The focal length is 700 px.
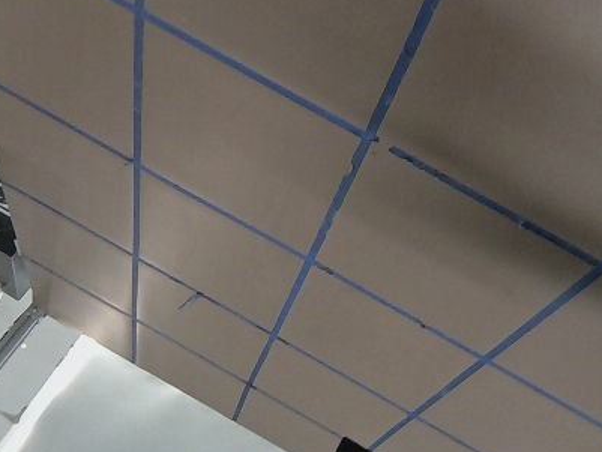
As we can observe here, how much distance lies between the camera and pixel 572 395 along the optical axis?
0.789m

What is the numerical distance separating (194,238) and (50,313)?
0.675 meters

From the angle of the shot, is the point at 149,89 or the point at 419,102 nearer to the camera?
the point at 419,102

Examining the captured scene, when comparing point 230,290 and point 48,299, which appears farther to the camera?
point 48,299

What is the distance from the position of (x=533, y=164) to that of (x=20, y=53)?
1.861 ft

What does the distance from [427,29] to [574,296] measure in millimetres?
307

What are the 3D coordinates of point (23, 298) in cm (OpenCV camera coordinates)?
(-59.7, 15.5, 150.3)

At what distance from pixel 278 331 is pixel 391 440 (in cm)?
29.2

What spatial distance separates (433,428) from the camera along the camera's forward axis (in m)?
1.025

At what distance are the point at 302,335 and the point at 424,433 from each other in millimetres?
252

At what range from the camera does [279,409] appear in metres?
1.262

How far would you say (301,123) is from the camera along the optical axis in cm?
65.9

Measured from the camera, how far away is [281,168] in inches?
28.54

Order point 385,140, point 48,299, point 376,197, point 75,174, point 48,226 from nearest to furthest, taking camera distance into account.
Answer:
point 385,140
point 376,197
point 75,174
point 48,226
point 48,299

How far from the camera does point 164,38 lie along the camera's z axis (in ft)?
2.162

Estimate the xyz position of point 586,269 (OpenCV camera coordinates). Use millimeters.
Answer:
(258, 39, 627)

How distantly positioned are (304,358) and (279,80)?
536mm

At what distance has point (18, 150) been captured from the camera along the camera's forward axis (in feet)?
3.171

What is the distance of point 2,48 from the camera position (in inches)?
31.42

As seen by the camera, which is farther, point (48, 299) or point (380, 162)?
point (48, 299)

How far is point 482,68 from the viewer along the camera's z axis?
521 mm

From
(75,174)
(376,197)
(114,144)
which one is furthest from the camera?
(75,174)

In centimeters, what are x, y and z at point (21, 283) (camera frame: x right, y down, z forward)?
(-57.6, 11.8, 144.3)
